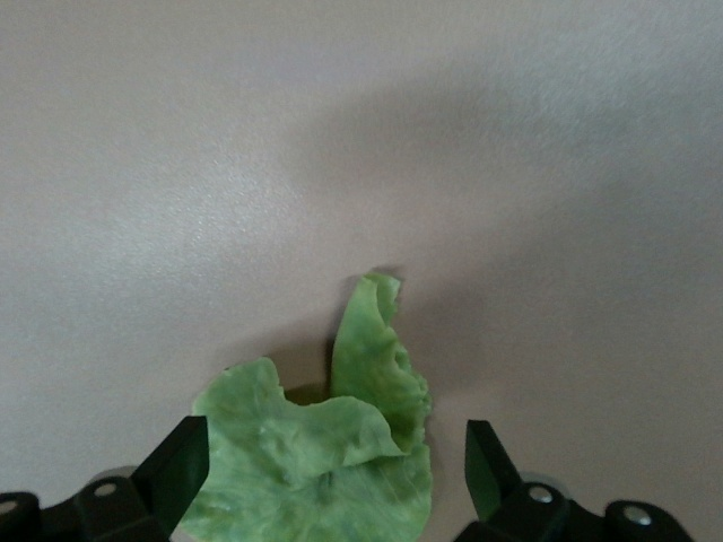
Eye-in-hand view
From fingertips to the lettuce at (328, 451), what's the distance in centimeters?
0.5 centimeters
